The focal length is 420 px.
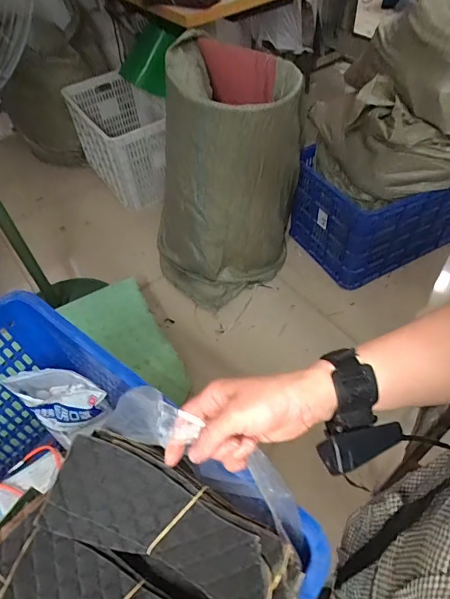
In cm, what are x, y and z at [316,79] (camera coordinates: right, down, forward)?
(47.3, -113.8, 217.1)

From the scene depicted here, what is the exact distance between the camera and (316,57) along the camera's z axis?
82.32 inches

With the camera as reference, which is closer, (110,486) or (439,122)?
(110,486)

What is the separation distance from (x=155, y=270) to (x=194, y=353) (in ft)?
1.400

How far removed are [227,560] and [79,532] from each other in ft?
0.523

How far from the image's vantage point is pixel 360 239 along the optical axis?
1323 millimetres

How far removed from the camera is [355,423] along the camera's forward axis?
35.8 cm

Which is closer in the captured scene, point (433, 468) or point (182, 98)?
point (433, 468)

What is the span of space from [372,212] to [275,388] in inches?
40.45

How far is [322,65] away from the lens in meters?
2.113

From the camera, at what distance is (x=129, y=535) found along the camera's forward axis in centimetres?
45.1

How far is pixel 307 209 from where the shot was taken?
1476 millimetres

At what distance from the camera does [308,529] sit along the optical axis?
0.445 m

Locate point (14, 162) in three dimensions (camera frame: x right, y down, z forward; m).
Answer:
(-1.070, -0.699, 2.136)

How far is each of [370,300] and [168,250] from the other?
0.751 m

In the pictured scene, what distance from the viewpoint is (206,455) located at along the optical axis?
0.341 m

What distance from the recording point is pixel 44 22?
165.7cm

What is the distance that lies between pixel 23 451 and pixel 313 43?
2142 millimetres

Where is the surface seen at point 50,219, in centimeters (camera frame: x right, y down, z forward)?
(-99.8, -45.5, 239.6)

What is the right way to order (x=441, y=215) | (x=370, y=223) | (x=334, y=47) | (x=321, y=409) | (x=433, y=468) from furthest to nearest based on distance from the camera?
(x=334, y=47)
(x=441, y=215)
(x=370, y=223)
(x=433, y=468)
(x=321, y=409)

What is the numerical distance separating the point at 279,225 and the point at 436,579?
1.286 m

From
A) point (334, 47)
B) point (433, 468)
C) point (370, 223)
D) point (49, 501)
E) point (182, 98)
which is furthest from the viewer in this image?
point (334, 47)
